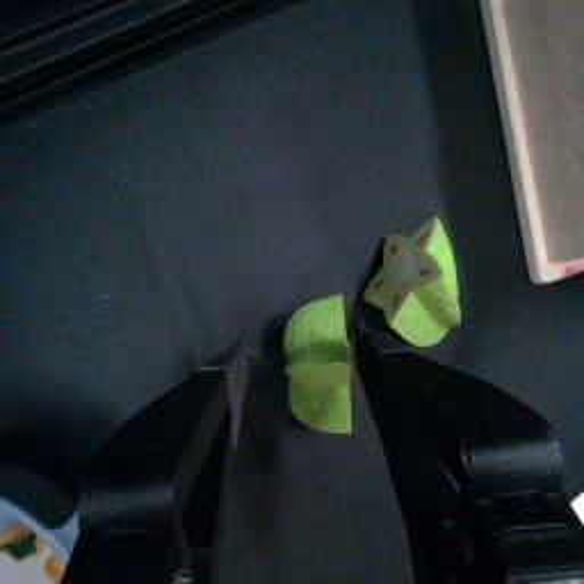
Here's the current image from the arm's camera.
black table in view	Yes
